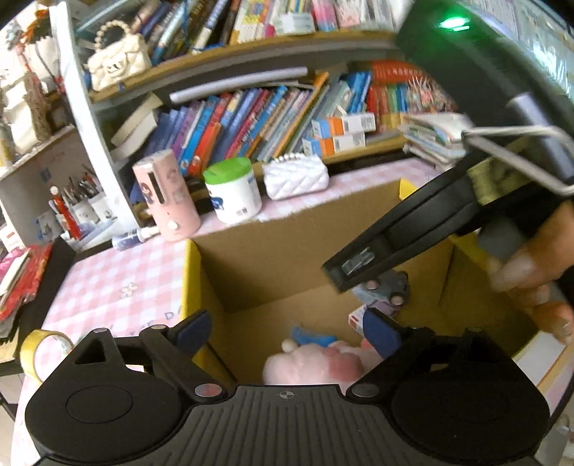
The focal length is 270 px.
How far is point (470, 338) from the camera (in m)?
0.078
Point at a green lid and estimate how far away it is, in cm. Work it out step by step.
Position in the image: (228, 170)
Edges: (203, 177), (251, 164)
Apparent span = sqrt((251 - 203)^2 + (177 - 164)^2) = 50 px
Physical span: about 9.0 cm
Distance = focal length * physical span / apparent span = 270 * 9.0 / 50 = 48.6 cm
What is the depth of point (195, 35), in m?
0.418
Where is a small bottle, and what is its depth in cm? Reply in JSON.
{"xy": [136, 237], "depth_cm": 50.4}
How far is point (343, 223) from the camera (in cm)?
28.5
